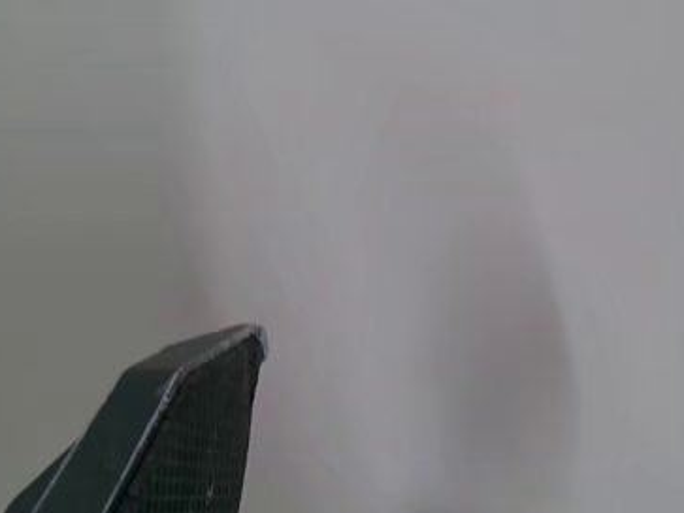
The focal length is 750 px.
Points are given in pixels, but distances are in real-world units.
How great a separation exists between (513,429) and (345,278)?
40 mm

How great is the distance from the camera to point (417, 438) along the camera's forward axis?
0.125m

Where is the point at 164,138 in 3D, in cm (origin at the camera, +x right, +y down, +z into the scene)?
(-3.3, -2.2, 14.2)

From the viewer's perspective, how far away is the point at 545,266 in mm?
139

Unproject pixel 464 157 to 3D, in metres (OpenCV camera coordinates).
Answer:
(0.024, -0.019, 0.145)

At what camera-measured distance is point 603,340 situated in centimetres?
13.4

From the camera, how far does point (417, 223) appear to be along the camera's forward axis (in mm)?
140

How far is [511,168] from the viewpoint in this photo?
5.71 inches

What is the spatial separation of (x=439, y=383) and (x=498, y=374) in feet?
0.036

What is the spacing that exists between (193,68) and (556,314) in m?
0.084

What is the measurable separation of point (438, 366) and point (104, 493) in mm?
78

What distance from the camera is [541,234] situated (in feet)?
0.462

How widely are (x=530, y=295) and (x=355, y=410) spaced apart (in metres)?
0.039

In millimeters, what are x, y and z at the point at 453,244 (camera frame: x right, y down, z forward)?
(21, -2, 139)

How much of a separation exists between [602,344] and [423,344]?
1.32 inches

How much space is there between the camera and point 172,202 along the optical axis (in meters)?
0.137

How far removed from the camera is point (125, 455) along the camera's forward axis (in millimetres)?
65

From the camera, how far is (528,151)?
147 mm
